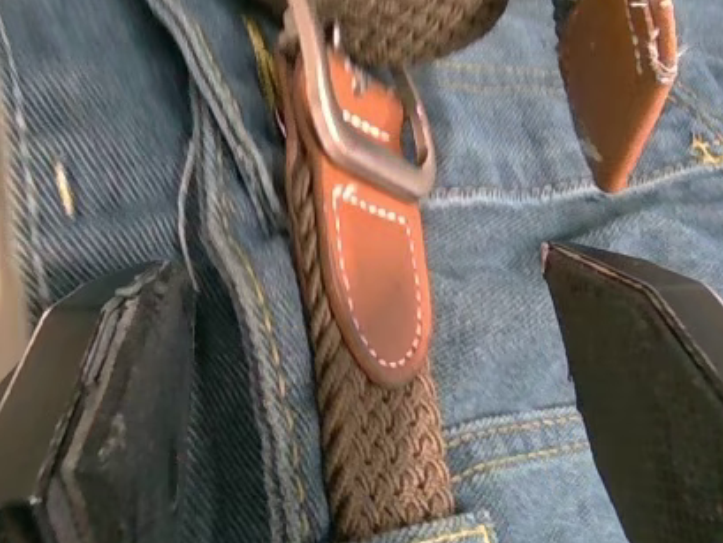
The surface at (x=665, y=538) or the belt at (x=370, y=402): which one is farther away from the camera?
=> The belt at (x=370, y=402).
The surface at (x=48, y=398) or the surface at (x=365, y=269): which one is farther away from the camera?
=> The surface at (x=365, y=269).
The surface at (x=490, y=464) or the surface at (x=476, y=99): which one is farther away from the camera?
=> The surface at (x=476, y=99).
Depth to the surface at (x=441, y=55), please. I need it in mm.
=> 125 mm.
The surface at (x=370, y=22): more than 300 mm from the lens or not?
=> No.
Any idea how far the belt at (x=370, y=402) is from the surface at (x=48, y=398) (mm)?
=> 50 mm.
